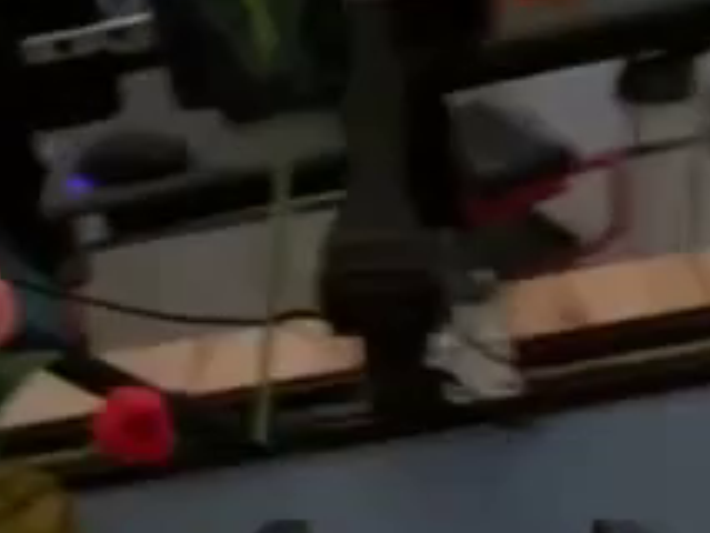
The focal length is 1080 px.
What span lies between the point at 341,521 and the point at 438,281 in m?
0.18

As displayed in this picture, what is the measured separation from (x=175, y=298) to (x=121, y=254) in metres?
0.13

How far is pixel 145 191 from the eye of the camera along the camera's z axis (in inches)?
43.37

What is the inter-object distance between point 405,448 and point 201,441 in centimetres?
15.3

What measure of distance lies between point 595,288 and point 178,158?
1.479ft

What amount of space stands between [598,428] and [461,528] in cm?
13.3

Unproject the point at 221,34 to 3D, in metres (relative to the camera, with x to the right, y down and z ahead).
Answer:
(-0.046, -0.079, 0.384)

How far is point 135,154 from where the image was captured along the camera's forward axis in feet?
3.65

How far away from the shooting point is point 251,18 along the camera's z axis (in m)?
0.39

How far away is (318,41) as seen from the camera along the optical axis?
1.344ft

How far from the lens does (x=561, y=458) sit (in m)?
0.75

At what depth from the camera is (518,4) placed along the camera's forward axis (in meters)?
1.13

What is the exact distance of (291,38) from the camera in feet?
1.30

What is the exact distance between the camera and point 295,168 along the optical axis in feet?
3.55

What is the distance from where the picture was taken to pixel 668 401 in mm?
779

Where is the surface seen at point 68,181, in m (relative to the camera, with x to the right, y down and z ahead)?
(-0.292, -0.085, 1.121)

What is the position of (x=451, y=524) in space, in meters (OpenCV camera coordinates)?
(0.065, 0.173, 0.711)

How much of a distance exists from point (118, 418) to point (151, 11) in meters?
0.17
